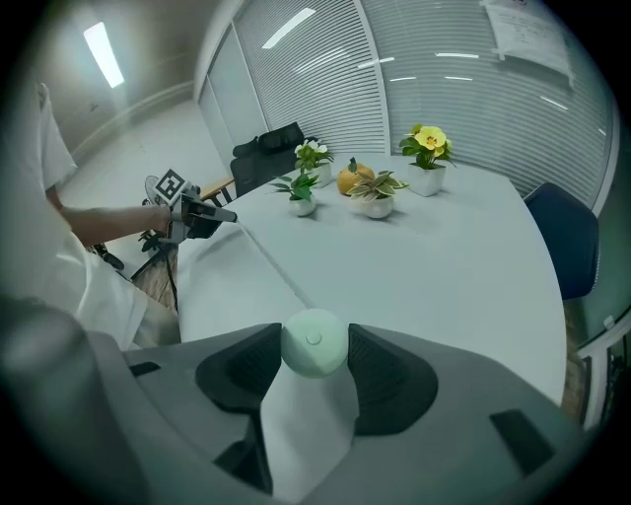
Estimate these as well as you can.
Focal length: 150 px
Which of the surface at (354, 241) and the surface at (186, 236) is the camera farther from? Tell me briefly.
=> The surface at (186, 236) is further away.
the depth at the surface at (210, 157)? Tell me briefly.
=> Approximately 238.2 centimeters.
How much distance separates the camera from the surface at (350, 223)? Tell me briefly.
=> I'd estimate 27.7 centimeters.
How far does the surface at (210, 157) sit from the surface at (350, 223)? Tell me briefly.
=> Best guess: 357.5 centimeters.
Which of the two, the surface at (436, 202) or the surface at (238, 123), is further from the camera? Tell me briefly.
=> The more distant is the surface at (238, 123).
